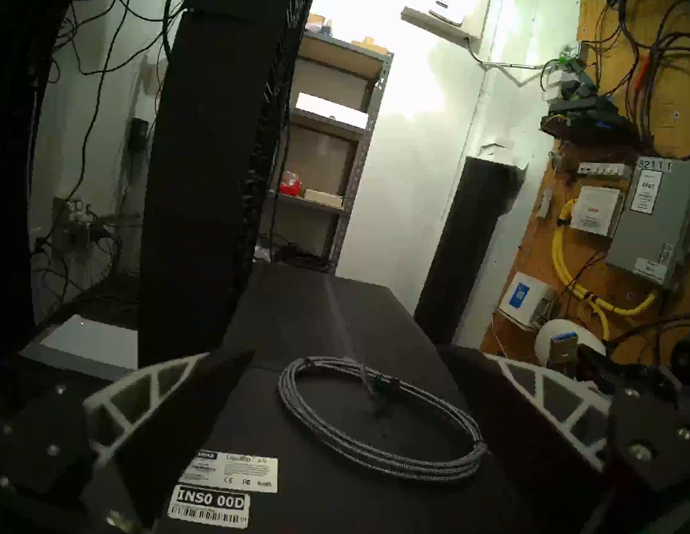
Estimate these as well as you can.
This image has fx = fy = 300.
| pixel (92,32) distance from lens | 80 centimeters |
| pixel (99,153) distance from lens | 120 centimeters |
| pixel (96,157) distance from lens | 118 centimeters |
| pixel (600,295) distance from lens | 97 centimeters |
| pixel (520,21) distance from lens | 150 centimeters |
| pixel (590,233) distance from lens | 104 centimeters |
